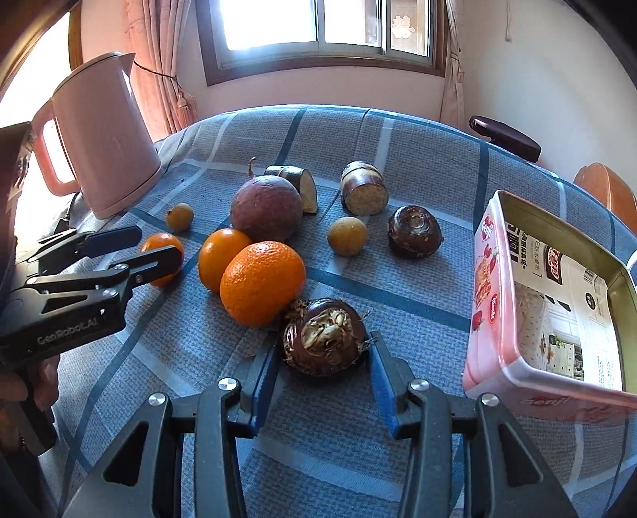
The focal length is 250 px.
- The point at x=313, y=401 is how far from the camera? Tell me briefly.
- The estimated depth of the point at x=313, y=401 from the camera is 107 millimeters.
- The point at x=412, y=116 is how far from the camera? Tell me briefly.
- The estimated depth of the point at x=412, y=116 from the camera is 218 millimeters.
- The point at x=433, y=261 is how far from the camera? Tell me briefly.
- The estimated depth of the point at x=433, y=261 from the camera is 163 millimeters.
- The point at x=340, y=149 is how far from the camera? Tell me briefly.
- The estimated depth of the point at x=340, y=149 from the camera is 227 millimeters.
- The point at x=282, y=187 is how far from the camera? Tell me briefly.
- The estimated depth of the point at x=282, y=187 from the camera is 149 millimeters.
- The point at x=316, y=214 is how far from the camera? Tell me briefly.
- The estimated depth of the point at x=316, y=214 from the camera is 199 millimeters.
